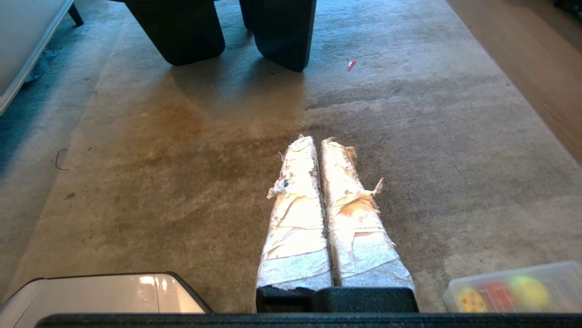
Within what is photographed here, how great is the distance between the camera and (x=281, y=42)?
3.389ft

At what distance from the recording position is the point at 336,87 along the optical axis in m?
1.037

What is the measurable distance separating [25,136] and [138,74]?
438mm

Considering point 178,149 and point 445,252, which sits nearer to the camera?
point 445,252

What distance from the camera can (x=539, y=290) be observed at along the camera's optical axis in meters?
0.579

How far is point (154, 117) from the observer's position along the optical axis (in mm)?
1015

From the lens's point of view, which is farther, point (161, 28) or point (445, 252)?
point (161, 28)

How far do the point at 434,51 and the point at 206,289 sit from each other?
113.7cm

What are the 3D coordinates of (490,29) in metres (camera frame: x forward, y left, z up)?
(1.180, -0.818, 0.560)

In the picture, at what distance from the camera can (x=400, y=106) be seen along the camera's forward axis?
966mm

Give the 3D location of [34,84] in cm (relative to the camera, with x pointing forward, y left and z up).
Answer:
(117.4, 104.7, 33.3)

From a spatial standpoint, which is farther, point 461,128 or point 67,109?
point 67,109

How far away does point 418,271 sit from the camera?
67.3cm

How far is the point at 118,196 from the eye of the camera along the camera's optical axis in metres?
0.844

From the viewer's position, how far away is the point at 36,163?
93.5 centimetres

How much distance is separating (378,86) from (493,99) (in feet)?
1.239

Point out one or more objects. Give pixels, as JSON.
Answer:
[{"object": "clear box", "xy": [513, 287]}]

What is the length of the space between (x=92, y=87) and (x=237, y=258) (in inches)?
36.92
